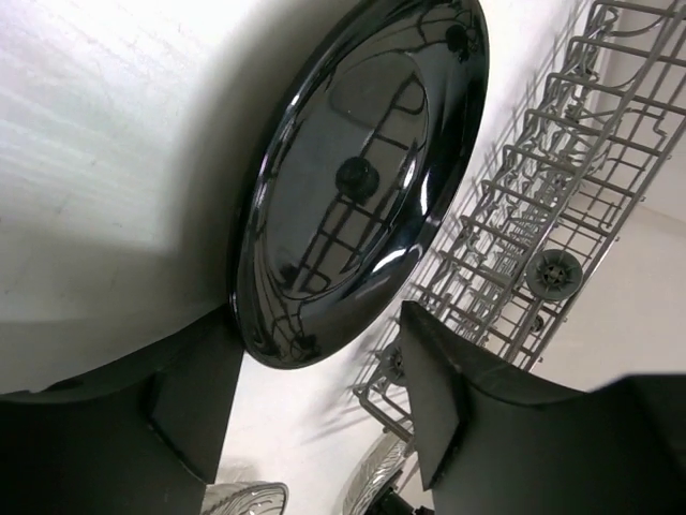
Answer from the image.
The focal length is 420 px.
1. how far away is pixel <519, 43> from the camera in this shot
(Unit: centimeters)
24.1 cm
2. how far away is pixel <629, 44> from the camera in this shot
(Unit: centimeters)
46.3 cm
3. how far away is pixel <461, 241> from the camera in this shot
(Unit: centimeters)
31.7 cm
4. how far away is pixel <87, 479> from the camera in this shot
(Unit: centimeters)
6.1 cm
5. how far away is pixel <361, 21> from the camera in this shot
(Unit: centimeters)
10.1 cm
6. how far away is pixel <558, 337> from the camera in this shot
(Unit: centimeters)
97.9 cm
